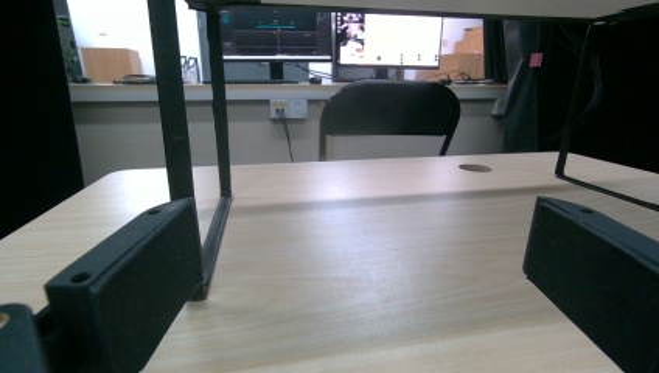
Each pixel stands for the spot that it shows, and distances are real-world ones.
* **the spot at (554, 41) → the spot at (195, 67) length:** 1.61 m.
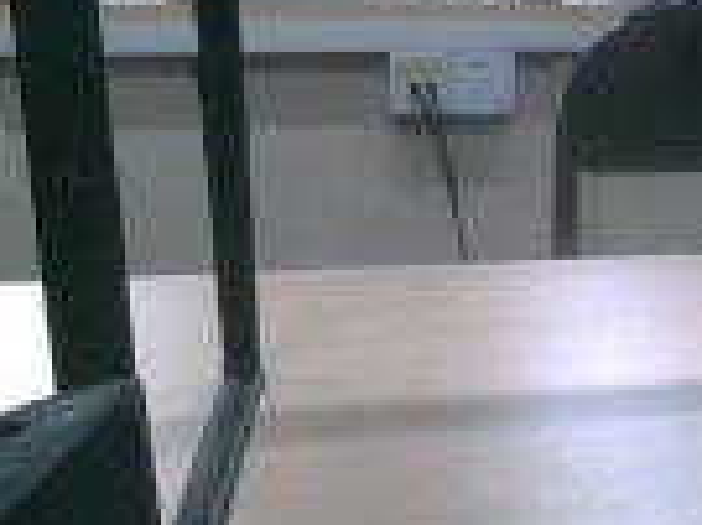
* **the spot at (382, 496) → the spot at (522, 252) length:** 1.30 m.
